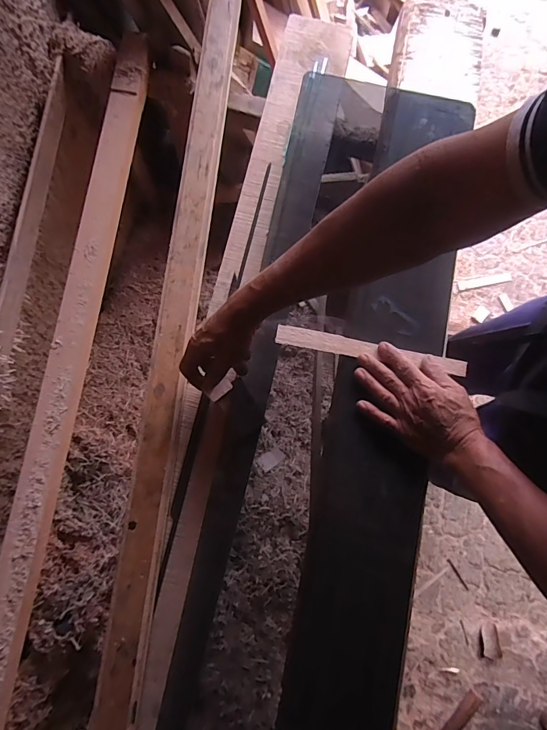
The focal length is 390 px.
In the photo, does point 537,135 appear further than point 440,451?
No

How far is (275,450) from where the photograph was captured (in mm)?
1082

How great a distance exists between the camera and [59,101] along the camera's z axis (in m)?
0.70

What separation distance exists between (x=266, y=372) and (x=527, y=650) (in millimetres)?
1176

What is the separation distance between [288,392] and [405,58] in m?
0.80

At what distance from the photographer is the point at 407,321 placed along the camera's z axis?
0.56 metres

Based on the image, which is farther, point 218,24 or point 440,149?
point 218,24

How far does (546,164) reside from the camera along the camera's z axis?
0.22 meters

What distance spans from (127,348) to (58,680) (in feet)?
2.30

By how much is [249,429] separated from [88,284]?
1.159 ft

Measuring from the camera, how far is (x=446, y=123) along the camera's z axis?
1.995 ft

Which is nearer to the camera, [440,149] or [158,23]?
[440,149]

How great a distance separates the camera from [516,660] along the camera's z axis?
107.9 cm

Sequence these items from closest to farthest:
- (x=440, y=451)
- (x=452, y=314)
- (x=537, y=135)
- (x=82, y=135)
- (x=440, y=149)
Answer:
(x=537, y=135) < (x=440, y=149) < (x=440, y=451) < (x=82, y=135) < (x=452, y=314)

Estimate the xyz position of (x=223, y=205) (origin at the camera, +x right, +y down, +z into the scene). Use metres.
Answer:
(-0.134, -0.427, 1.049)

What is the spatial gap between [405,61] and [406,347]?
0.47 meters

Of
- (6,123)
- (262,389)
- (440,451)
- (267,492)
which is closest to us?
(440,451)

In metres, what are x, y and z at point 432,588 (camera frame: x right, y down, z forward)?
(0.452, 0.635, 1.117)

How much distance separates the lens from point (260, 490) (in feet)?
3.33

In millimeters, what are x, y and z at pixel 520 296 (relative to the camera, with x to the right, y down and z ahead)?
(823, -227, 1309)

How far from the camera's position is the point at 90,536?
0.79 meters

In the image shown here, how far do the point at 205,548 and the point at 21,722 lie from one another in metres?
0.44

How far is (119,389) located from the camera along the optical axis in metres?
0.94
